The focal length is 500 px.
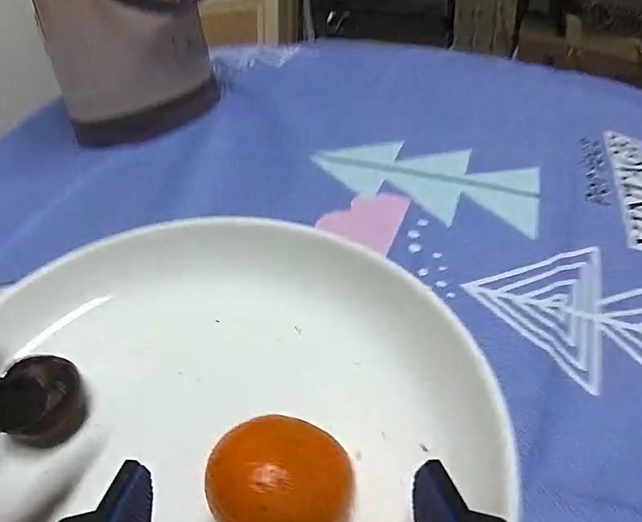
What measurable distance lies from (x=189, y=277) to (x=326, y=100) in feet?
0.869

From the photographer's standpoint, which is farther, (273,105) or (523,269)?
(273,105)

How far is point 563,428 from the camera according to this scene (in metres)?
0.183

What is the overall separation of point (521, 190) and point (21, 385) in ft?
1.003

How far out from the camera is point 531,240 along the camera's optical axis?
27.7 cm

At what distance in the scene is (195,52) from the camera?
445 mm

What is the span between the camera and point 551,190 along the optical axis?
0.316 metres

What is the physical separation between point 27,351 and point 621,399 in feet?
0.939

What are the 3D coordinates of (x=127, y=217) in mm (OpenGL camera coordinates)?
(-134, 33, -334)

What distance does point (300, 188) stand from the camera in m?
0.334

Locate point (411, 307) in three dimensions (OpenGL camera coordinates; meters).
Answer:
(0.036, -0.018, -0.197)

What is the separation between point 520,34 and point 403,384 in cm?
124.3

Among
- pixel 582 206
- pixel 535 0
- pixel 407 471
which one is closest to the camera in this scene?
pixel 407 471

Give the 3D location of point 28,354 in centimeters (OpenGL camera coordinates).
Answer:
(-14.7, -4.3, -21.9)

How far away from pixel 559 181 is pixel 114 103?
1.230ft

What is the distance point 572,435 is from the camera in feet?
0.590

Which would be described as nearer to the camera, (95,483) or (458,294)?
(95,483)

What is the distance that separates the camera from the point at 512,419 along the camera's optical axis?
18.9cm

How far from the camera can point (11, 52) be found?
119.0 cm

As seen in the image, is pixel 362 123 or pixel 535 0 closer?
pixel 362 123

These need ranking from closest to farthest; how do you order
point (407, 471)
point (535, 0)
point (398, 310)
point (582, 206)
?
point (407, 471) < point (398, 310) < point (582, 206) < point (535, 0)

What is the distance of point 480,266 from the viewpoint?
26.3cm

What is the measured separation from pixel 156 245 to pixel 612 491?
0.781ft
